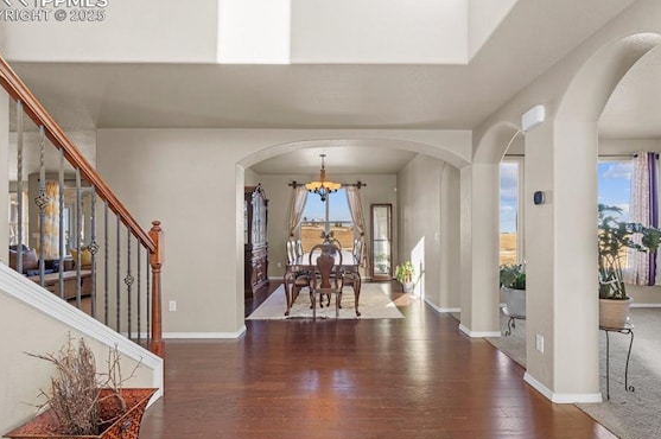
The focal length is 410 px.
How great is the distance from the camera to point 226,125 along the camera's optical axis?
4.61m

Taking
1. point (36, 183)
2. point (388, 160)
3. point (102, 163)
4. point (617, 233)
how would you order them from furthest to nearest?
point (36, 183) > point (388, 160) > point (102, 163) > point (617, 233)

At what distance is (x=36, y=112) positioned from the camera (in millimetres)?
2001

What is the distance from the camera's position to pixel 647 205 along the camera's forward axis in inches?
234

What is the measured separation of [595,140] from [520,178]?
12.8 feet

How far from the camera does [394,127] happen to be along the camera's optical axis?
460 centimetres

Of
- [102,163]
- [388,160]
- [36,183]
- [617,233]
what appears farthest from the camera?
[36,183]

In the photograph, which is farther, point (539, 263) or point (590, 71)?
point (539, 263)

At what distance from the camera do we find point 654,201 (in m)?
5.95

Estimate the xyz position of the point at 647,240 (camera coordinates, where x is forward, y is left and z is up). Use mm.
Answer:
(2707, -2108, -139)

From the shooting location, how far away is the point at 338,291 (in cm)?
575

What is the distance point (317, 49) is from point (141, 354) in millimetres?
2395

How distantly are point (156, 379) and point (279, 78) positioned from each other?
240cm

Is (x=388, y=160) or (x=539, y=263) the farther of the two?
(x=388, y=160)

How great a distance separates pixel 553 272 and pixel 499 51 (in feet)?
5.08

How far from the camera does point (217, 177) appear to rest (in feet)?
15.7

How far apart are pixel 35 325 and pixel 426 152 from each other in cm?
420

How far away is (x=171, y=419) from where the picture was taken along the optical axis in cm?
262

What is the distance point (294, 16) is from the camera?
299 cm

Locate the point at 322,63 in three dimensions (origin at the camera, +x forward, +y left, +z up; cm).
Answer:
(297, 6, 110)

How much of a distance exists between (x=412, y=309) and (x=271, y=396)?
12.3 feet

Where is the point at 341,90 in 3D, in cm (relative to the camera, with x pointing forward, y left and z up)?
(350, -9, 107)

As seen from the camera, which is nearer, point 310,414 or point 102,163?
point 310,414
